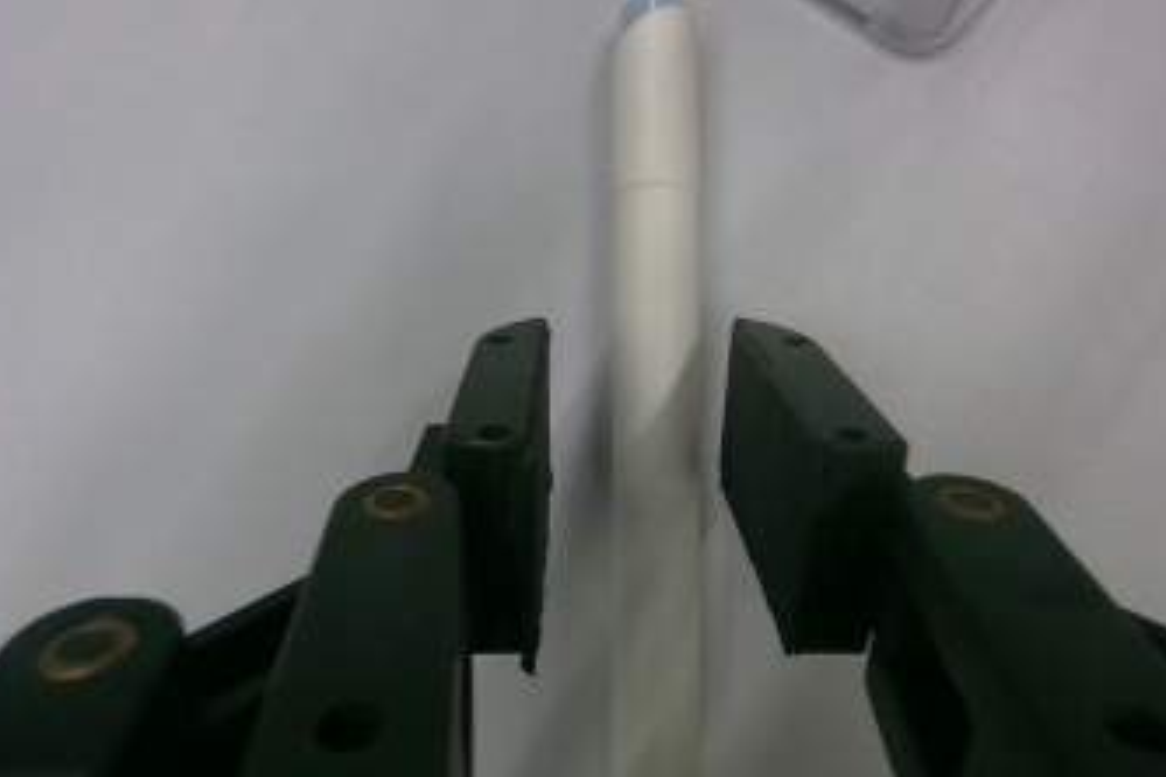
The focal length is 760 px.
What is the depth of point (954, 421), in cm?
11.6
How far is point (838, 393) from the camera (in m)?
0.082
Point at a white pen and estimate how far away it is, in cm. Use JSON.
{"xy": [656, 260], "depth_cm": 10.1}
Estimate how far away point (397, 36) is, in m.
0.126
